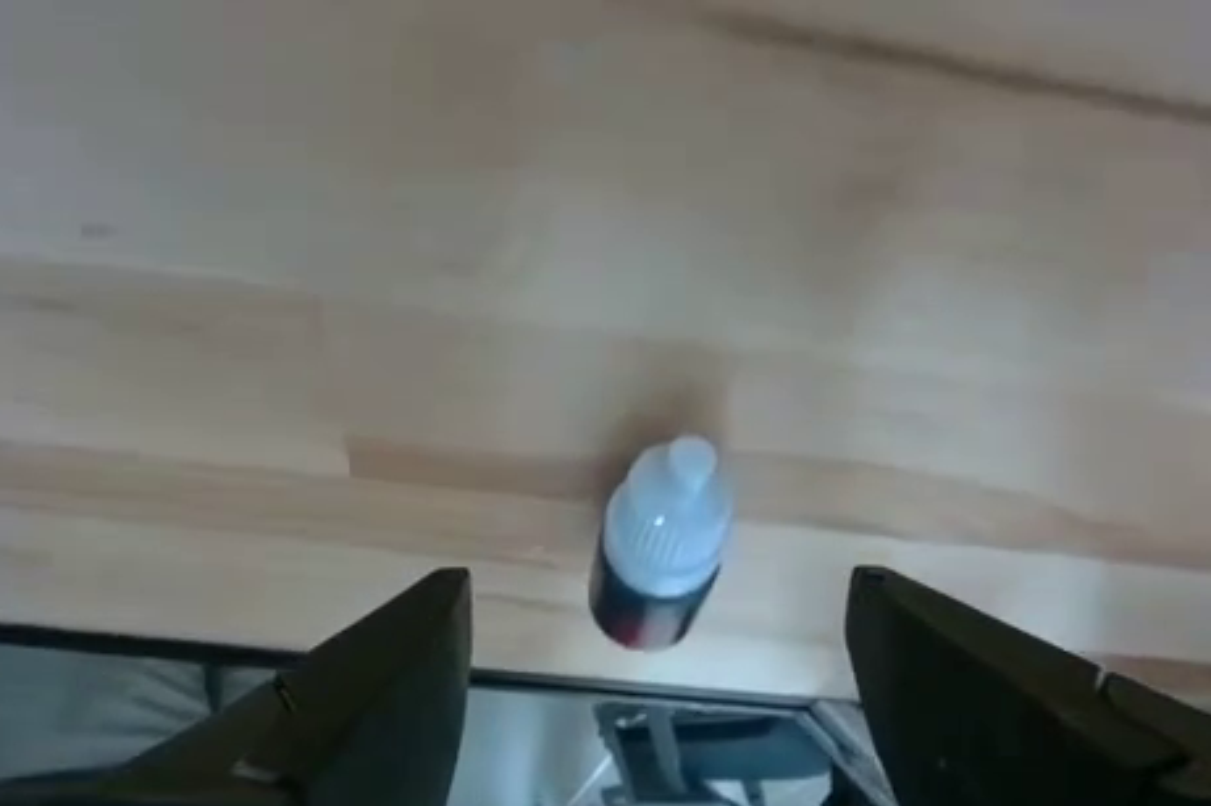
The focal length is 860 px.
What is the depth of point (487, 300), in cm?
9.7
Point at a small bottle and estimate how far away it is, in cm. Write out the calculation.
Location: (660, 547)
Endpoints: (599, 529), (723, 554)
Apparent size = √((723 - 599)² + (554 - 529)²) = 126 px
True size ≈ 1.8 cm
Depth = focal length × true size / apparent size = 860 × 1.8 / 126 = 12.3 cm
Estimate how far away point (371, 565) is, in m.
0.17
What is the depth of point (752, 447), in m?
0.12
